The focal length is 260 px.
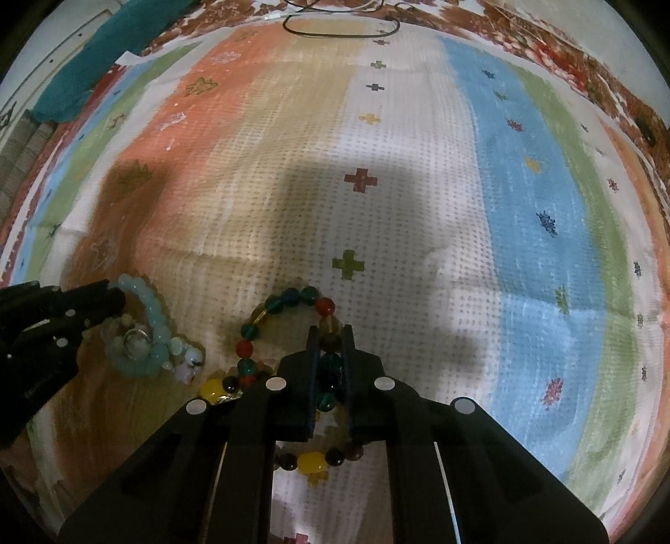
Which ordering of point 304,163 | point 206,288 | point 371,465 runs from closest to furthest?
point 371,465 → point 206,288 → point 304,163

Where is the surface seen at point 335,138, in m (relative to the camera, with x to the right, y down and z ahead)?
(0.001, -0.094, 0.163)

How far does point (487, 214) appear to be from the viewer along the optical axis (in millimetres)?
140

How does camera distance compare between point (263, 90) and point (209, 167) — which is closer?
point (209, 167)

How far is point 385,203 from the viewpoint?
14.4 cm

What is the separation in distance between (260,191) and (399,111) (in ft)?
0.416

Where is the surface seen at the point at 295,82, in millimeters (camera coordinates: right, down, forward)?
(-36, -178, 189)

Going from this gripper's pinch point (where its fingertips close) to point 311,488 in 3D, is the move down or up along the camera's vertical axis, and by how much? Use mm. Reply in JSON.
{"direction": "down", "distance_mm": 75}

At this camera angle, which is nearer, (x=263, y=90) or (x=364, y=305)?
(x=364, y=305)

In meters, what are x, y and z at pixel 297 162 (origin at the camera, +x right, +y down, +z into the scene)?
(-0.024, -0.073, 0.157)

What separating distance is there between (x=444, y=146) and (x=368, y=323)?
0.138 meters

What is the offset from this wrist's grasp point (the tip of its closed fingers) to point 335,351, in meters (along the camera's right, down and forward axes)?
(-0.001, 0.000, -0.011)

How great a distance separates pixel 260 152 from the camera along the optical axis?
16.2 cm

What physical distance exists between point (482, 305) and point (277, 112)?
0.658ft

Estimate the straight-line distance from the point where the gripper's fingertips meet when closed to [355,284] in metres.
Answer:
0.033

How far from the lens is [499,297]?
0.396 ft

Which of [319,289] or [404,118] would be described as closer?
[319,289]

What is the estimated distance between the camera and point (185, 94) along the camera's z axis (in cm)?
19.6

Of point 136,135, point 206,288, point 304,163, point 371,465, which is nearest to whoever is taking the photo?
point 371,465

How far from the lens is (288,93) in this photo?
0.184m

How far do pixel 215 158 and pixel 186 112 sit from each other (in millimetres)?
93

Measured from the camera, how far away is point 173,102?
193 mm

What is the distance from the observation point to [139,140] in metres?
0.177

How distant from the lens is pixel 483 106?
17.9 centimetres

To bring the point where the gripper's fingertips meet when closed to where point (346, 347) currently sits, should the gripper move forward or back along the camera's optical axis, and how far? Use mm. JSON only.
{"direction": "back", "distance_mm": 29}

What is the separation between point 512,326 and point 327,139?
0.548ft

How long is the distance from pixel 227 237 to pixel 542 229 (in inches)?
8.28
